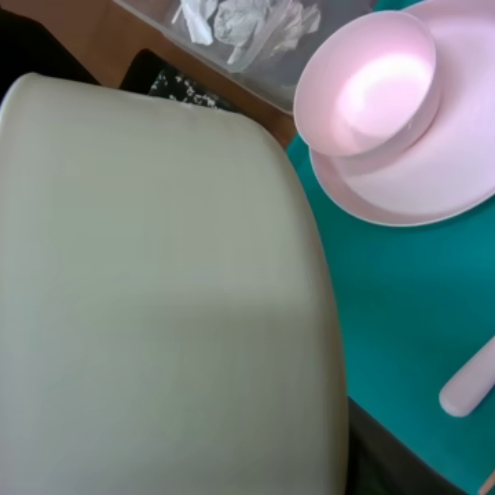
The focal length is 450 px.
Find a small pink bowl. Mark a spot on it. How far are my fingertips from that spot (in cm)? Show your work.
Where the fingertips would meet: pixel (214, 409), depth ~ 9.5 cm
Small pink bowl: pixel (366, 94), depth ~ 38.9 cm
Ahead = object depth - fingertip depth = 38.9 - 9.5 = 29.4 cm
Right of the fingertips ~ 13.3 cm
Down from the fingertips ~ -16.7 cm
Distance = sqrt(ahead**2 + right**2 + down**2) = sqrt(29.4**2 + 13.3**2 + (-16.7)**2) = 36.3 cm
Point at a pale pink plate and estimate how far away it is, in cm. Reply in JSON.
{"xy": [480, 143], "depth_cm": 32.0}
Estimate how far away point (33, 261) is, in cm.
6.4
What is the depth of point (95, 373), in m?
0.06
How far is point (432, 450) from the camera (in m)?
0.31
